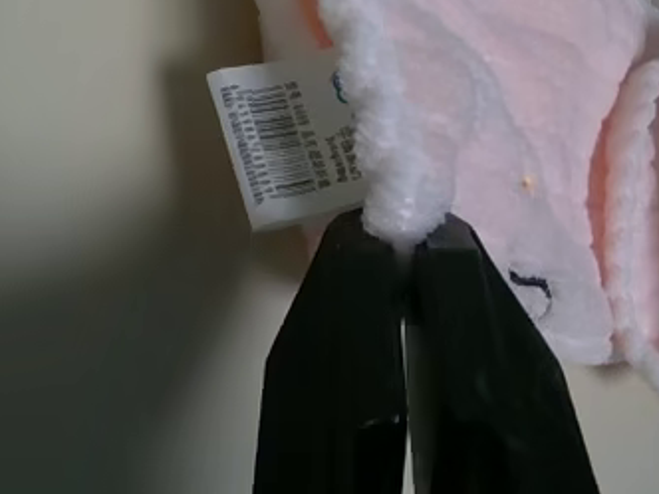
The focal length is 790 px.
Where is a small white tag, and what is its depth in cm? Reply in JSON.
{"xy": [280, 141], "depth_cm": 11.9}
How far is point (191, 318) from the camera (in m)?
0.139
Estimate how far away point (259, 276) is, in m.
0.152
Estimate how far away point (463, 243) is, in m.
0.103
